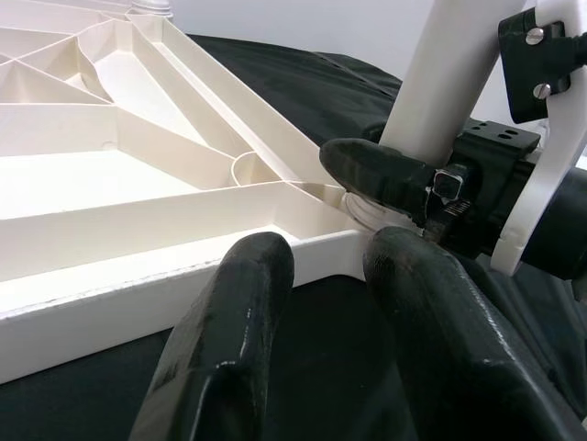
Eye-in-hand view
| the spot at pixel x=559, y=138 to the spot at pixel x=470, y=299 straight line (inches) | 4 |
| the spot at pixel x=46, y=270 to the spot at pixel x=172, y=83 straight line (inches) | 9 |
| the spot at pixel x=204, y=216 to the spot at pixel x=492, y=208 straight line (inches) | 5 |
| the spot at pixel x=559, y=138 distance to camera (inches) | 5 |
